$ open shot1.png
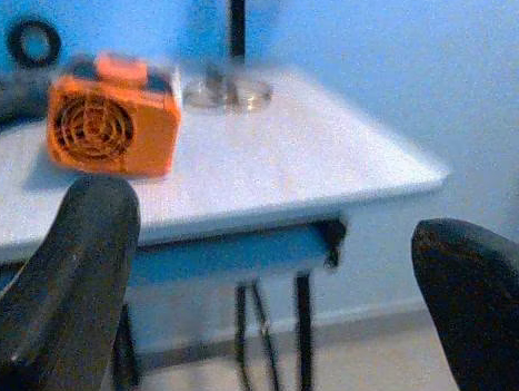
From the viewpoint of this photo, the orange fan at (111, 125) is 11.6 in away.
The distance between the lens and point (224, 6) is 24.6 in.
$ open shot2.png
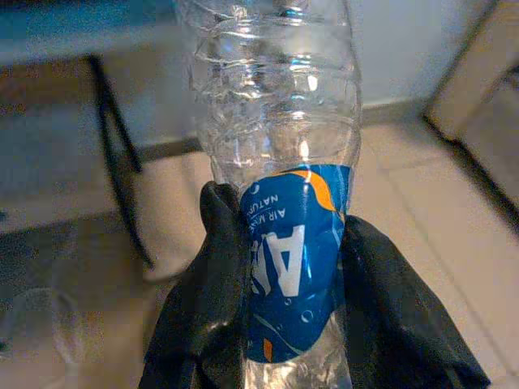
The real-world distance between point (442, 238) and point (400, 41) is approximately 20.3 in.
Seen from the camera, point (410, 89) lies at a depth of 38.7 in.
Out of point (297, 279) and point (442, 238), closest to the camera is point (297, 279).
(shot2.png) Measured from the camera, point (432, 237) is 33.5 in away.
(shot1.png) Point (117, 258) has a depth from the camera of 3.1 in.
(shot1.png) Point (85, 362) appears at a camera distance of 2.7 in.
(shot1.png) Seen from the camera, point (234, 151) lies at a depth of 13.6 in.
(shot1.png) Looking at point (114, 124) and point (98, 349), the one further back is point (114, 124).
